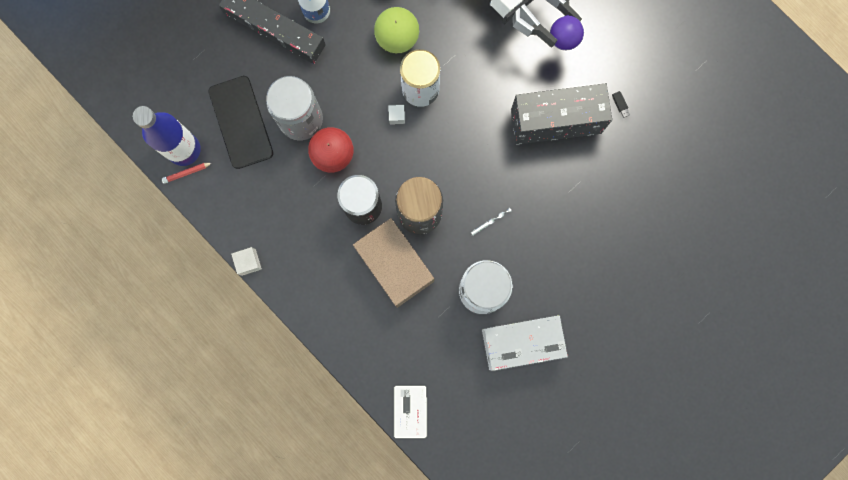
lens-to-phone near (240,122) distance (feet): 5.3
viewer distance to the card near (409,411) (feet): 5.1
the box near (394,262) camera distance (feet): 5.0
